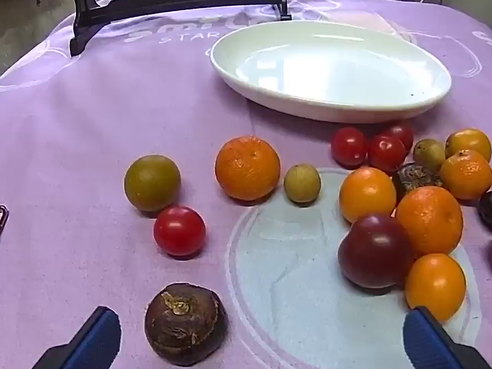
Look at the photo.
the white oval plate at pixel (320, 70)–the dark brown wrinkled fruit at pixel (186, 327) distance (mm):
315
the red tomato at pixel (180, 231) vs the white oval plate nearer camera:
red tomato
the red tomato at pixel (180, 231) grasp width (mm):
30
